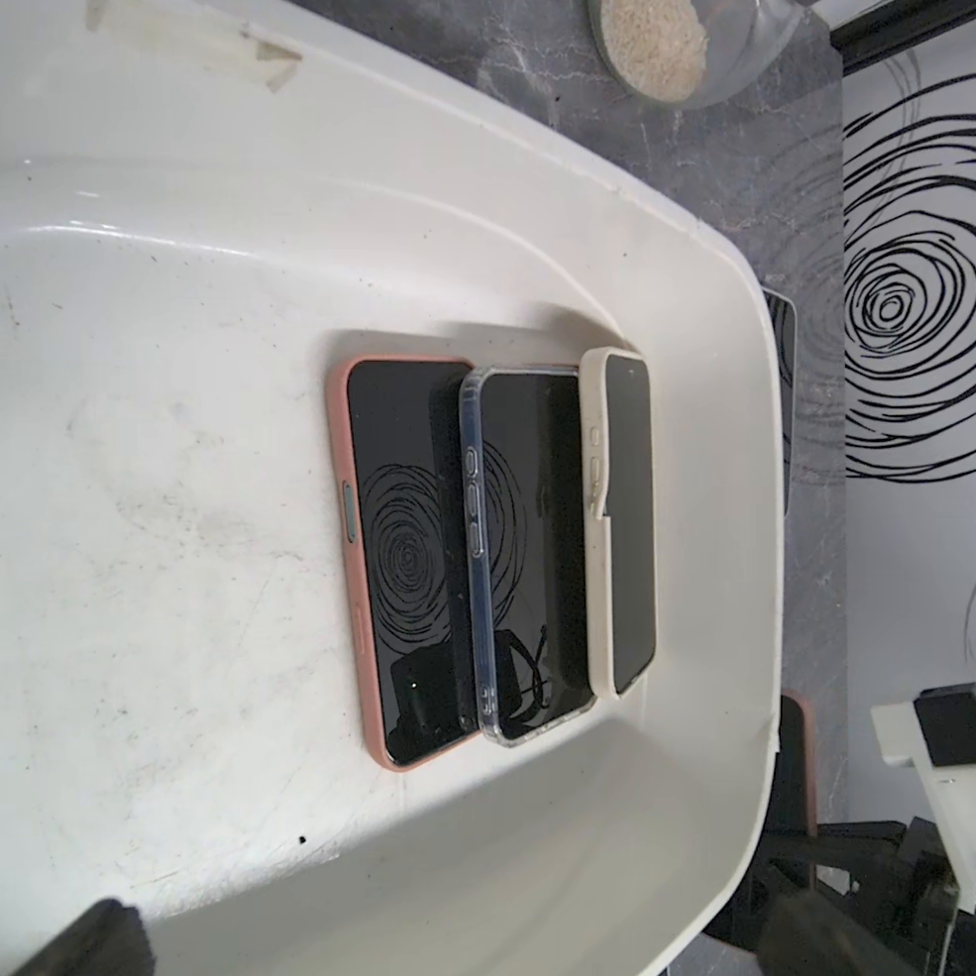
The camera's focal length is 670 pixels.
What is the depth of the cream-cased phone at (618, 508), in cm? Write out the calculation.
True size: about 14.8 cm
Edges: (613, 348), (625, 689)
Size in pixels = sqrt((625 - 613)^2 + (689 - 348)^2) = 341 px
Distance from the camera = focal length * true size / size in pixels = 670 * 14.8 / 341 = 29.1 cm
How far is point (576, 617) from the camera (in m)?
0.310
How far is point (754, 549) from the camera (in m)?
0.332
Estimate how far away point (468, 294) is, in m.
0.282
